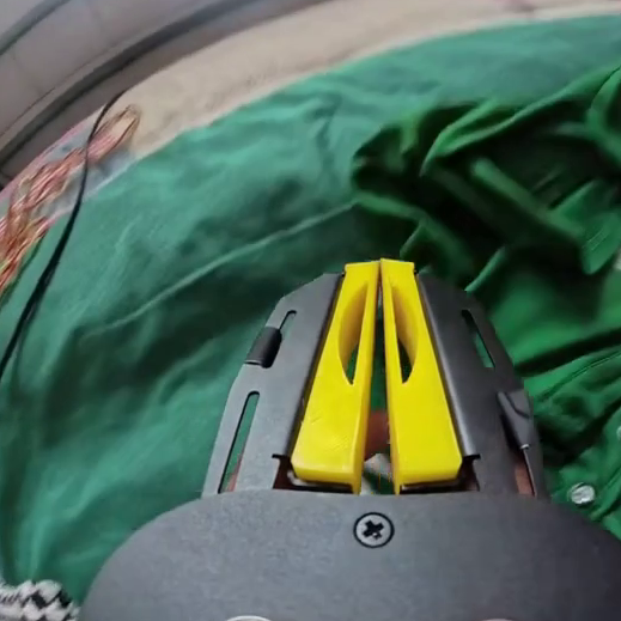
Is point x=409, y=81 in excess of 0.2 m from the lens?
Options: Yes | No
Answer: Yes
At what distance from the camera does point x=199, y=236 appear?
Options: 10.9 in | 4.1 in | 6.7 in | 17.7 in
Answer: 10.9 in
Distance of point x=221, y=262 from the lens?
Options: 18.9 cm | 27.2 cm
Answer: 27.2 cm
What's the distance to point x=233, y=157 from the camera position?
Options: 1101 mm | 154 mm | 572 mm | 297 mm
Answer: 297 mm
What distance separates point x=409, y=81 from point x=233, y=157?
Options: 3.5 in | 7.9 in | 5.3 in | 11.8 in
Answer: 7.9 in
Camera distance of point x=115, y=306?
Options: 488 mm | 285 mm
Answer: 285 mm
